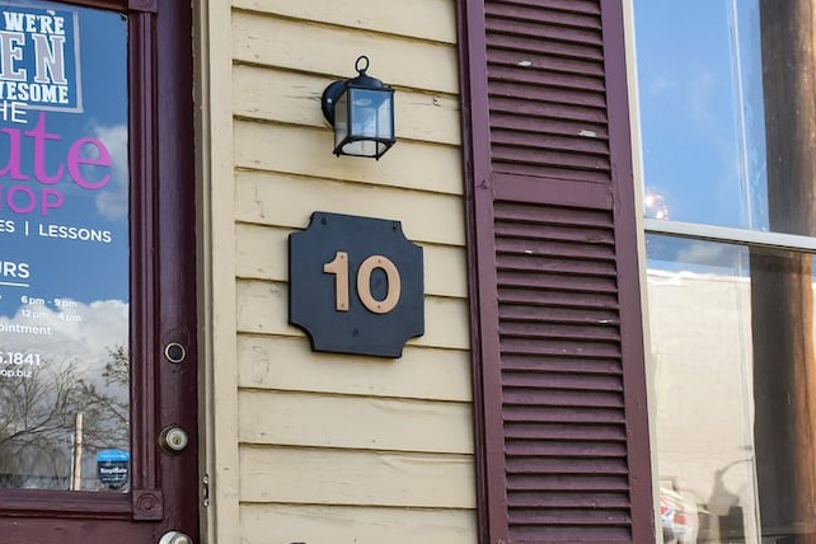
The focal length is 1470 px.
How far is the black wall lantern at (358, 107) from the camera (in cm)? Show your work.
Edge pixels: (362, 55), (362, 157)
Actual span ≈ 21.2 cm
Span in pixels = 157 − 55 = 102 px
Distance from the camera = focal length × actual span / span in pixels = 1470 × 21.2 / 102 = 305.5 cm
